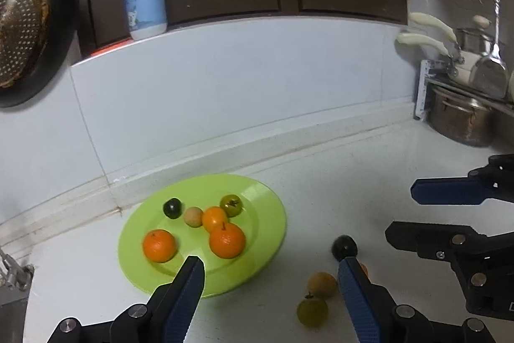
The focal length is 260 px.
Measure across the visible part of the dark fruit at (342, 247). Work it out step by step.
Real size ≈ 2.7 cm
Opposite edges: (331, 251), (355, 243)
Size in the image = sqrt((355 - 331)^2 + (251 - 243)^2) = 25 px
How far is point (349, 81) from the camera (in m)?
0.465
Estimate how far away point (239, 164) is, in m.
0.438
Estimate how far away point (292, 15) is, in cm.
40.5
